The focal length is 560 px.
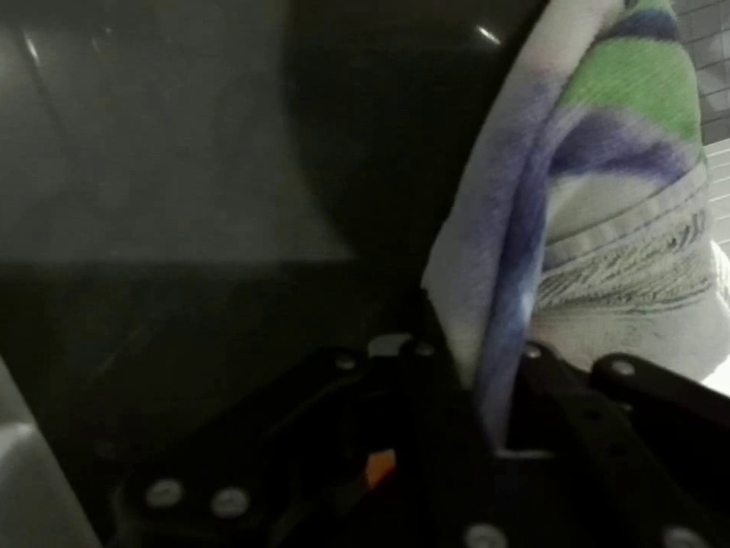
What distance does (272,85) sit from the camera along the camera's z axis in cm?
15.7

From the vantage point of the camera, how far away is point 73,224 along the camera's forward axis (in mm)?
167

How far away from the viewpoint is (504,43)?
153 mm

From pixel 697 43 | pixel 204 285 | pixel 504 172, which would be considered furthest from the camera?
pixel 697 43

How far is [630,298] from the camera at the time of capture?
0.148 metres

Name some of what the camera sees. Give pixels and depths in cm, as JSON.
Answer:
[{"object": "dark shelf", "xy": [165, 167], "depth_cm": 16.3}]

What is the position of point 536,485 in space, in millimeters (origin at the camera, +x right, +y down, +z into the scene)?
(27, 34, 90)

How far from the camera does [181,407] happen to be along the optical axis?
18.8cm

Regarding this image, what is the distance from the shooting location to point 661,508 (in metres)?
0.075

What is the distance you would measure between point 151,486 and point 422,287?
0.096 m

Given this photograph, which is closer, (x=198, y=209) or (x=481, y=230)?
(x=481, y=230)

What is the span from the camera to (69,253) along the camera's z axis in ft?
0.557

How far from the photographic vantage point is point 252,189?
0.166m

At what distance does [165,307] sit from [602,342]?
0.130m

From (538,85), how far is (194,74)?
9.2 centimetres

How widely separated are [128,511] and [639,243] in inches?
5.09

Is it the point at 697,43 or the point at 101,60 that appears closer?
the point at 101,60

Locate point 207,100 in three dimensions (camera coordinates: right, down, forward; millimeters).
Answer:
(-45, -49, 157)
